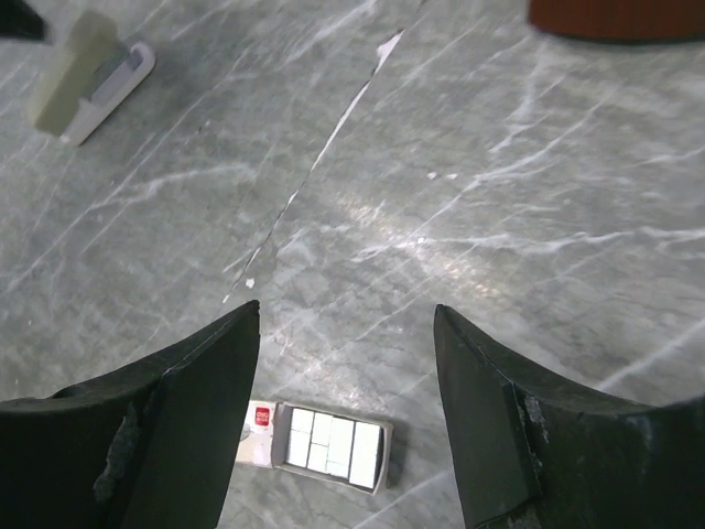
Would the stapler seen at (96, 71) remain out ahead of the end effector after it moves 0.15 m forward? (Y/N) Y
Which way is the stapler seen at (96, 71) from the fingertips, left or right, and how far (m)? My estimate is 0.196 m to the left.
